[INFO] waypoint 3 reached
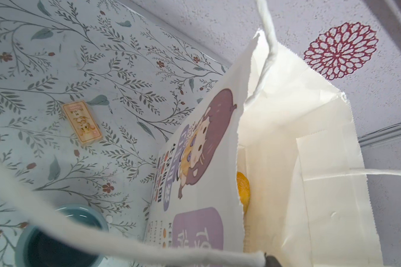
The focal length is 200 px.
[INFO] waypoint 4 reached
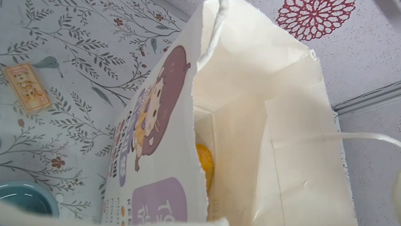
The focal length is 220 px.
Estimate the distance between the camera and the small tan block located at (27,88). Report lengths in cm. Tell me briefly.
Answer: 28.7 cm, roughly.
